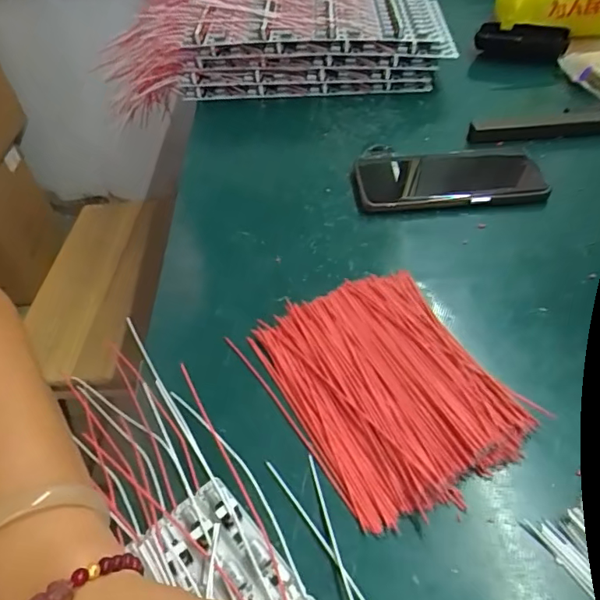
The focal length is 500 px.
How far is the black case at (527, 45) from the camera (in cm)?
61.2
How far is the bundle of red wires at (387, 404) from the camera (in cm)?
30.8
